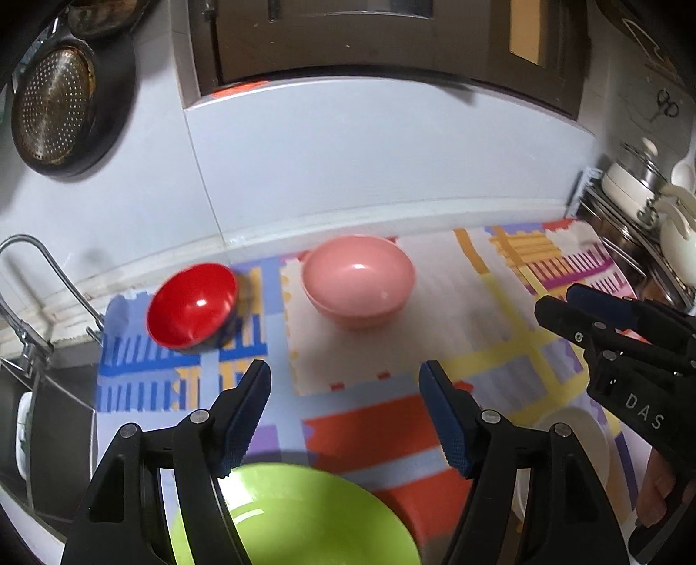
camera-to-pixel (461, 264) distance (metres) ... 0.373
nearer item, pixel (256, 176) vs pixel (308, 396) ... pixel (308, 396)
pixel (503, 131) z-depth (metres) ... 0.306
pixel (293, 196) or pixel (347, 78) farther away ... pixel (293, 196)
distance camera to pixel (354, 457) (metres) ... 0.215
